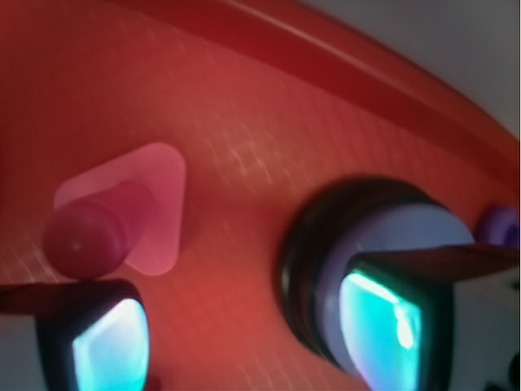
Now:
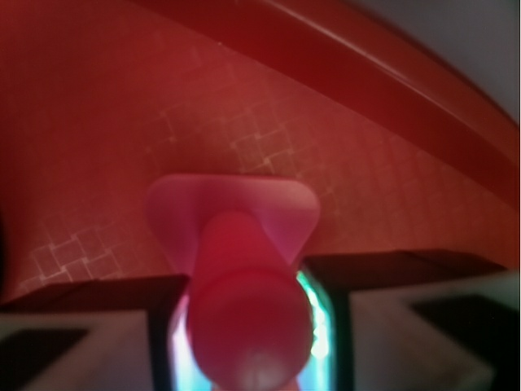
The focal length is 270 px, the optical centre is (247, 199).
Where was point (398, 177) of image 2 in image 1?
[298, 109]
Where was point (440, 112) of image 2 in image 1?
[316, 50]
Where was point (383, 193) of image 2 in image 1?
[287, 122]
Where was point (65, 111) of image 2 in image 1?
[33, 75]
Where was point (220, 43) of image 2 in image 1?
[144, 15]
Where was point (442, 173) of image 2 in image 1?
[335, 103]
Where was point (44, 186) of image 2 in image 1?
[20, 134]
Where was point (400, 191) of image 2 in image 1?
[301, 119]
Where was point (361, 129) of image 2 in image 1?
[262, 72]
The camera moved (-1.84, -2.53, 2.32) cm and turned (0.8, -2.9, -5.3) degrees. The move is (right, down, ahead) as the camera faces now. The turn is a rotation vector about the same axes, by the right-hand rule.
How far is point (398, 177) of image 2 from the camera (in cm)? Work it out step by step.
Match in image 1: (298, 109)
Lens distortion: small
Corrected for the turn = (298, 109) rotated by (-0.8, 2.9, 5.3) degrees = (320, 118)
Parallax in x = 320 - 398 = -78 px
Pixels from centre = 320 - 247 = 73 px
Depth = (focal length * move right - pixels from centre * move ahead) / parallax = (270 * (-1.84) - 73 * 2.32) / (-78) = (-496.8 - 169.36) / (-78) = -666.16 / (-78) = 8.5 cm
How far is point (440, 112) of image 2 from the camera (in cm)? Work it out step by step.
Match in image 1: (316, 50)
Lens distortion: too large to triangulate
Depth by eye ~ 6.9 cm
